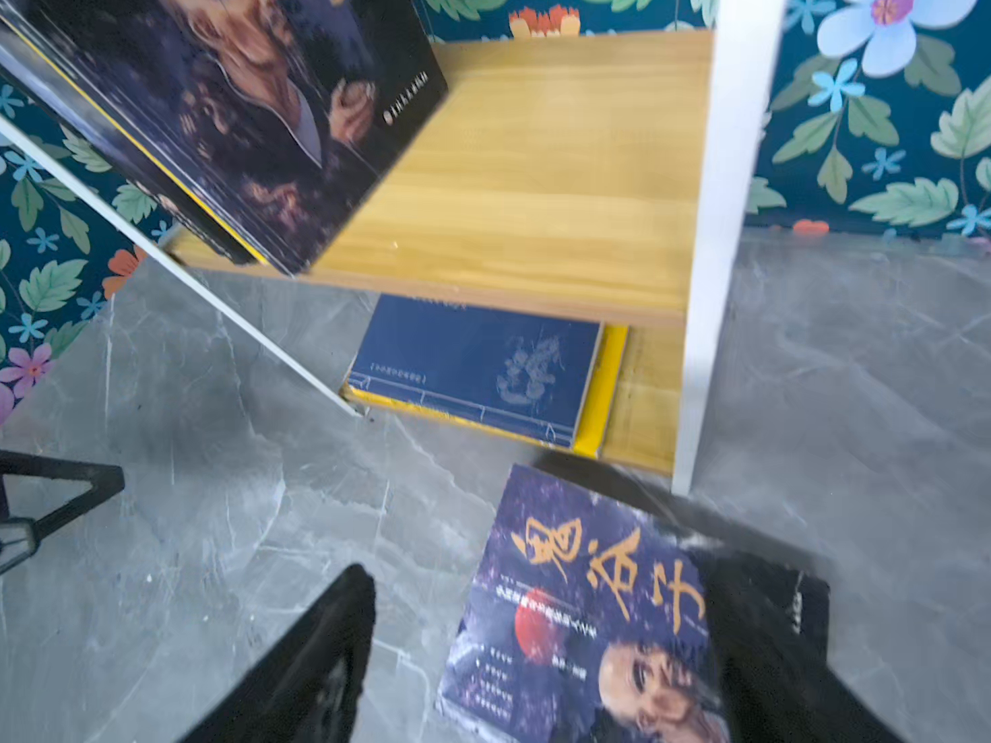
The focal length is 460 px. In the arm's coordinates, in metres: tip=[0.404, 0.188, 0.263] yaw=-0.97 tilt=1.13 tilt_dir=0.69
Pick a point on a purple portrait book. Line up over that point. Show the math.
Purple portrait book: pixel (585, 627)
Where the gripper would land: (603, 656)
Offset right in the picture ≈ -0.009 m
Offset up in the picture ≈ 0.013 m
Picture right, in the arm's axes = (cos(yaw), sin(yaw)) = (cos(-0.97), sin(-0.97)) = (0.565, -0.825)
Picture up, in the arm's axes = (-sin(yaw), cos(yaw)) = (0.825, 0.565)
Move = offset right * picture right + offset up * picture up = -0.009 * (0.565, -0.825) + 0.013 * (0.825, 0.565) = (0.006, 0.015) m
New position = tip + move = (0.404, 0.188) + (0.006, 0.015) = (0.410, 0.203) m
Distance to move = sqrt(0.006^2 + 0.015^2) = 0.016 m
Already lined up (within 0.02 m)? 0.016 < 0.02, so yes
